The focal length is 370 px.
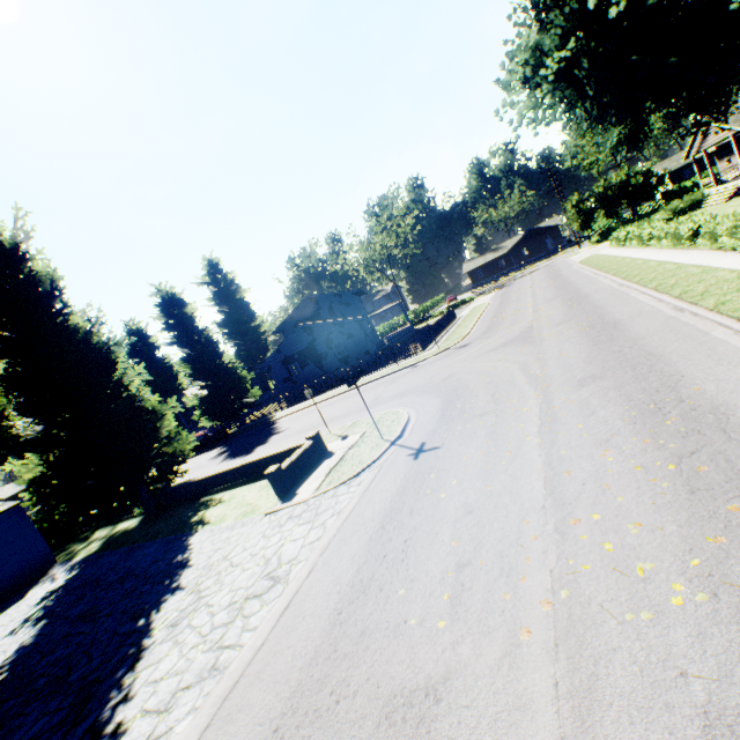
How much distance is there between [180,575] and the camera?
980 centimetres

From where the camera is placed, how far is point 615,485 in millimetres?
5527

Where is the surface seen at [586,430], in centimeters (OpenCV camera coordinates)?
(427, 120, 729)

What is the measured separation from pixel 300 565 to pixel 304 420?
16.7 m

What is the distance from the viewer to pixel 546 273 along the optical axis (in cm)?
4197

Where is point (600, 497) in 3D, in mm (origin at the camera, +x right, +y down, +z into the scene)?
(3380, 1872, 5422)

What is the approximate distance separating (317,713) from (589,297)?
20446 millimetres

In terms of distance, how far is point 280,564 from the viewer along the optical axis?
25.6 ft

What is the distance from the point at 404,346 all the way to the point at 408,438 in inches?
675

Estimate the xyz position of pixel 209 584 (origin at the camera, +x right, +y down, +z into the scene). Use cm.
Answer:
(-368, 493, 850)

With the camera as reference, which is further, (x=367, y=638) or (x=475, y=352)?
(x=475, y=352)

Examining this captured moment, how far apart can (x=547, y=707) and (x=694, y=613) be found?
164 centimetres

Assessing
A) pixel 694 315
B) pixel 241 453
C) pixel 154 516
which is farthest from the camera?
pixel 241 453

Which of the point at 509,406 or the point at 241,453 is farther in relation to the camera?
the point at 241,453

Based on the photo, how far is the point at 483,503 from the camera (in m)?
6.59

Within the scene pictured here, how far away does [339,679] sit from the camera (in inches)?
180

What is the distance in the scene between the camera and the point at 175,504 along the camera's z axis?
59.3 ft

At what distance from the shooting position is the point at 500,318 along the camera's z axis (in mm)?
26344

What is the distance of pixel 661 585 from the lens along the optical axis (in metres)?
3.85

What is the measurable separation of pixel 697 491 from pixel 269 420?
29734 mm

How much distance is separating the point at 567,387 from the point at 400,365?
55.2ft

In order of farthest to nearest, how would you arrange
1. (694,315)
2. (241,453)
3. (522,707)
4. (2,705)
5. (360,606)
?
(241,453) > (694,315) > (2,705) > (360,606) > (522,707)

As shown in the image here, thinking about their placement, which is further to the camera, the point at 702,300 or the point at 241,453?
the point at 241,453
